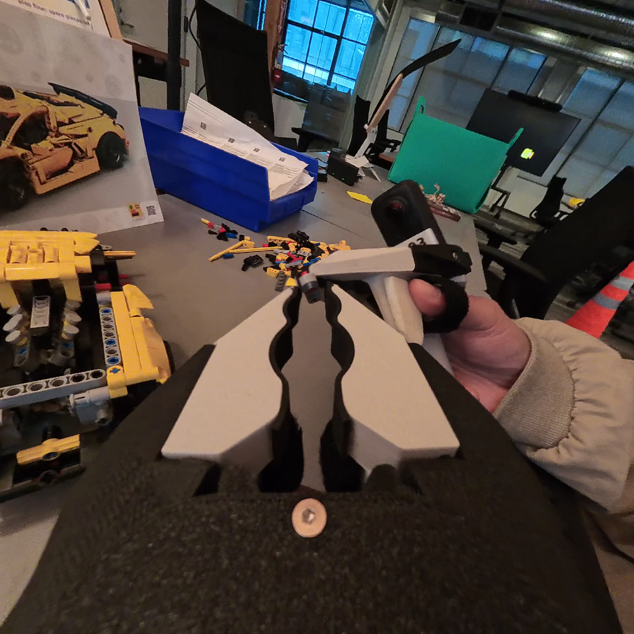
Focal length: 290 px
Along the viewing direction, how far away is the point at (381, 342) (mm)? Roughly 95 mm
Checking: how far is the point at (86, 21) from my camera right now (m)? Roughly 0.313 m
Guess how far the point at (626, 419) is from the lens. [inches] Roughly 8.0 in
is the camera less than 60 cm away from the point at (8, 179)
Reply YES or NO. YES
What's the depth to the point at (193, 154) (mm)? Roughly 432 mm
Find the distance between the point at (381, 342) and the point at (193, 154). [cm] Roughly 46.7 cm
